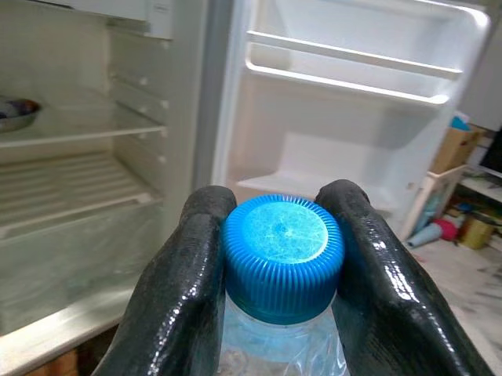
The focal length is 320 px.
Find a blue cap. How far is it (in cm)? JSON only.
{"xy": [283, 242], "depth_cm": 7.2}
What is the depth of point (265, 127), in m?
0.59
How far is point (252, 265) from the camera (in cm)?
6.8
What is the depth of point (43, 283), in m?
0.65
